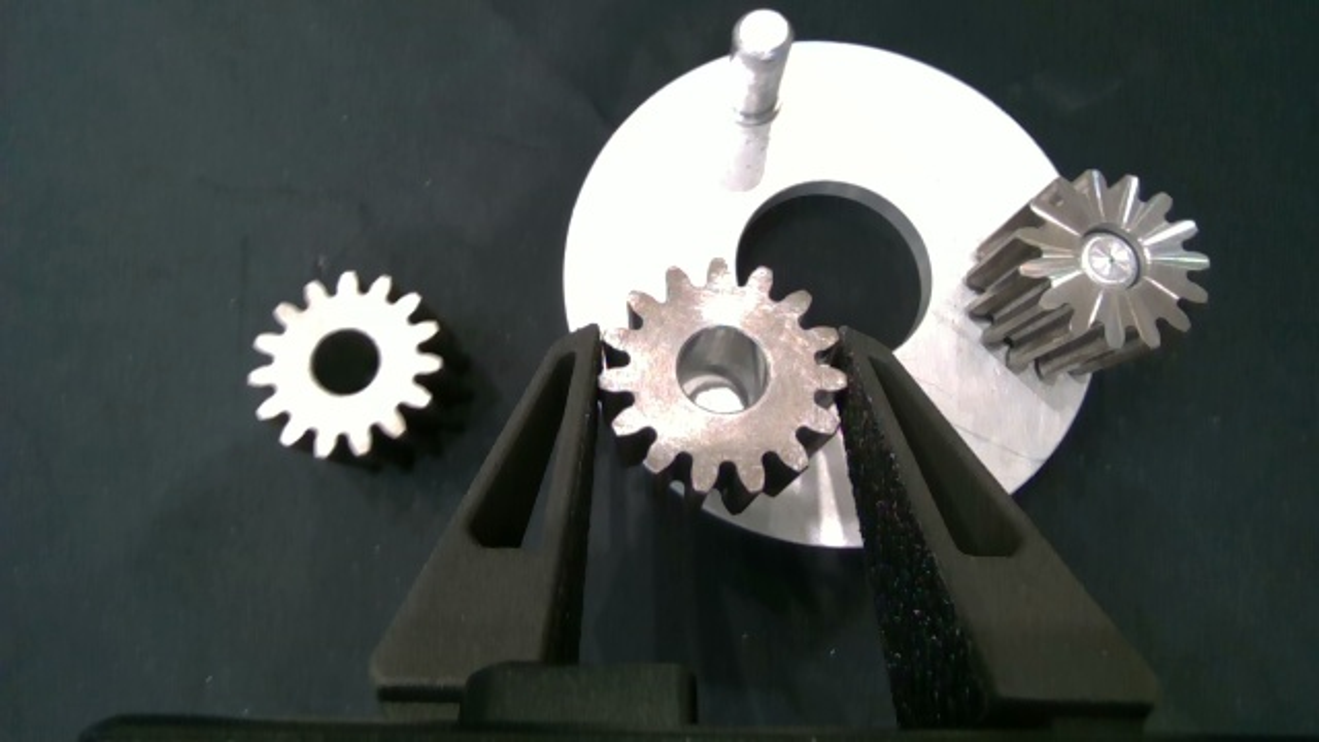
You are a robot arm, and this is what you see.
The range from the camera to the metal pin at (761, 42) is 15.4 cm.
